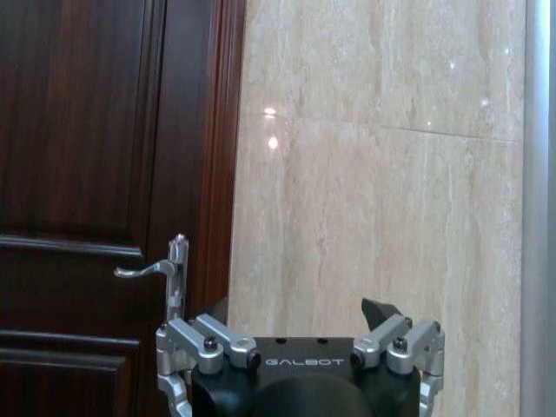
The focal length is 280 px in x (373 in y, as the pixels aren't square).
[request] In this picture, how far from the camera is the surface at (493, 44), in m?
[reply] Approximately 0.510 m.
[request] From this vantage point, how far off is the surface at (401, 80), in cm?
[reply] Its depth is about 50.1 cm.
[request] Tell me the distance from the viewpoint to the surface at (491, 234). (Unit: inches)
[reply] 19.2 in from the camera.
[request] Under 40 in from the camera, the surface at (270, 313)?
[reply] Yes.
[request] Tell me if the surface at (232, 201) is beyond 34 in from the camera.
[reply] No.
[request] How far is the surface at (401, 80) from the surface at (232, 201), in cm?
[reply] About 34.3 cm apart.
